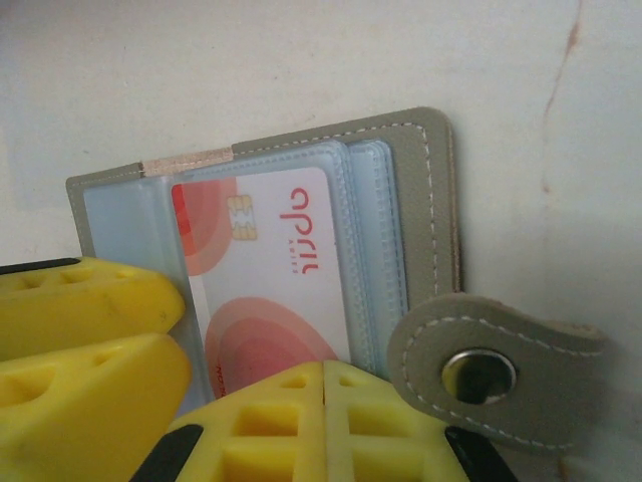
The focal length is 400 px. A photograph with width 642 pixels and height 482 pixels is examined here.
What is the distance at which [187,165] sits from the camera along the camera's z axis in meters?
0.120

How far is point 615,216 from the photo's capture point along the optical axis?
0.061 meters

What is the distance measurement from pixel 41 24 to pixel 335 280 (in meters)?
0.175

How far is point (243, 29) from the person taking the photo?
99 mm

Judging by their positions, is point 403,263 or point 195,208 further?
point 195,208

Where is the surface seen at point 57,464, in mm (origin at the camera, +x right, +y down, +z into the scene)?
(-46, 39, 69)

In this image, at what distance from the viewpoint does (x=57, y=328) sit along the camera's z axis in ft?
0.364

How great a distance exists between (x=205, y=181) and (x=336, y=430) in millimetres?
69

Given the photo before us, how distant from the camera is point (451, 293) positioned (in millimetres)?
73

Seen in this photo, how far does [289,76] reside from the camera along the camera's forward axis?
0.094 metres

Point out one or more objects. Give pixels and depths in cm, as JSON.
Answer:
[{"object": "white credit card", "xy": [271, 271], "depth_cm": 9.6}, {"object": "snap strap", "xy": [482, 372], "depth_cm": 6.1}, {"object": "grey-taupe card holder", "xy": [431, 201], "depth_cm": 7.5}]

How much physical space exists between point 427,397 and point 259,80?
82 mm

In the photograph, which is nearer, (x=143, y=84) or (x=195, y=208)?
(x=195, y=208)

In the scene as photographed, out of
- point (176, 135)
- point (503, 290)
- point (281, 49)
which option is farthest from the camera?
point (176, 135)

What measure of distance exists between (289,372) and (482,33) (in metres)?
0.074

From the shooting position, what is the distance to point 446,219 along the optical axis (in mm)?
73

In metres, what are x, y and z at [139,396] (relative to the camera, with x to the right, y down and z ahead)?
(-0.038, 0.033, 0.083)

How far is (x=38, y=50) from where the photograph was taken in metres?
0.172
